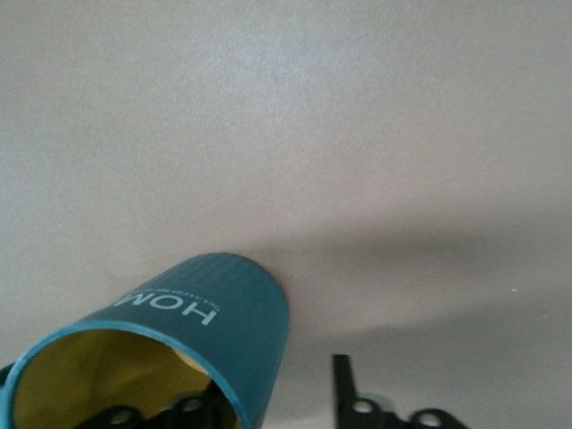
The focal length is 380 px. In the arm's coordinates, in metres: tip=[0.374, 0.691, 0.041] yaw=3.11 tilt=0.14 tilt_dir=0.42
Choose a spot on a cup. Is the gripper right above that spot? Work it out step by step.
Cup: at (208, 320)
Going straight down, the gripper lands at: (289, 376)
Gap right in the picture ≈ -0.023 m
Gap up in the picture ≈ 0.036 m
Picture right, in the arm's axes = (cos(yaw), sin(yaw)) = (cos(3.11), sin(3.11)) = (-1.000, 0.032)
Picture up, in the arm's axes = (-sin(yaw), cos(yaw)) = (-0.032, -1.000)
Move = gap right × picture right + gap up × picture up = -0.023 × (-1.000, 0.032) + 0.036 × (-0.032, -1.000) = (0.022, -0.037) m
Goal = tip + move = (0.374, 0.691) + (0.022, -0.037) = (0.396, 0.654) m
Distance to move = √(0.022² + (-0.037)²) = 0.043 m
Lined up (within 0.02 m)? 0.043 ≥ 0.02, so no
